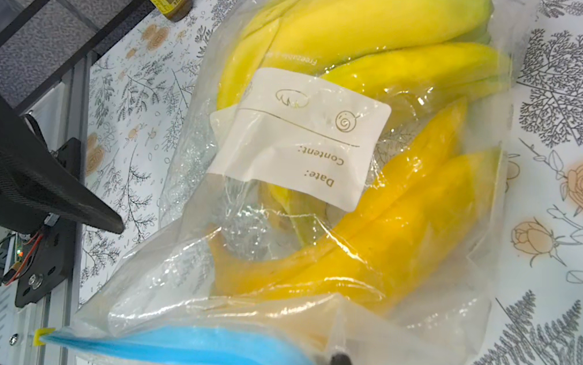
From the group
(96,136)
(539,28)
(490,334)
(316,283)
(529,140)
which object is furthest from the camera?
(96,136)

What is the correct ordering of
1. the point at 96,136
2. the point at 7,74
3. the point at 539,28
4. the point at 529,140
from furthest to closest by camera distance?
the point at 7,74, the point at 96,136, the point at 539,28, the point at 529,140

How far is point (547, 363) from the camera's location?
0.554 feet

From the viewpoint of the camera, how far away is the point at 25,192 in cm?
21.1

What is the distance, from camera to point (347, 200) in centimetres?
16.6

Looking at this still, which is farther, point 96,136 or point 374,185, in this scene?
point 96,136

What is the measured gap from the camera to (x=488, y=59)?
18.5 cm

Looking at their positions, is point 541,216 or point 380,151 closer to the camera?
point 380,151

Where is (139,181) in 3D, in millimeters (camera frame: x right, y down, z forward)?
(-155, -2, 416)

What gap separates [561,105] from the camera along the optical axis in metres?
0.209

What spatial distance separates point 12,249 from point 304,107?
466mm

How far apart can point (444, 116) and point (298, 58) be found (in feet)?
0.261

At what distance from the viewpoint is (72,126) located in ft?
1.878

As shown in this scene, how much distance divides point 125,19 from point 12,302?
1.401 ft

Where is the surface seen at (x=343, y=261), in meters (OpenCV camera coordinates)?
(0.022, 0.030, 0.162)

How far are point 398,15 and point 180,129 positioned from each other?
0.285 m

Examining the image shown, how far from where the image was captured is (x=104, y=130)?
510 mm

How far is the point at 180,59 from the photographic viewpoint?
48.7 cm

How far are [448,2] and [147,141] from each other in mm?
351

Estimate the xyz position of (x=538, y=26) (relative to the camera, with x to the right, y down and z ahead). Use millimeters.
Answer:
(164, -96, 238)

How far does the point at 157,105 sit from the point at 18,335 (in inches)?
9.90

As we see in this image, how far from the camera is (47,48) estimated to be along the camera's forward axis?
65.4 centimetres

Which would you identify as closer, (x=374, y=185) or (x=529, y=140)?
(x=374, y=185)
